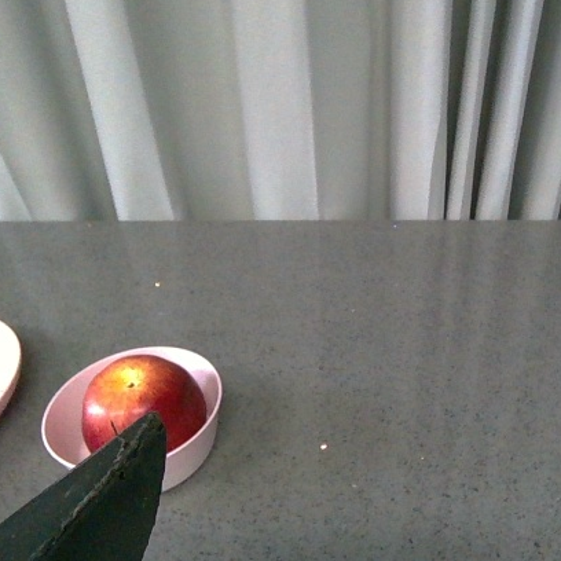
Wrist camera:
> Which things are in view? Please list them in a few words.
Apple, pink bowl, partial pale object, dark gripper finger, grey surface, curtain
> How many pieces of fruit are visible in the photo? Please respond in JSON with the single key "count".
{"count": 1}
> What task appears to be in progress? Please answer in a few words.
Picking up or placing an apple
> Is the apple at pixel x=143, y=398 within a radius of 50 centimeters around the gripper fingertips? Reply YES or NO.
YES
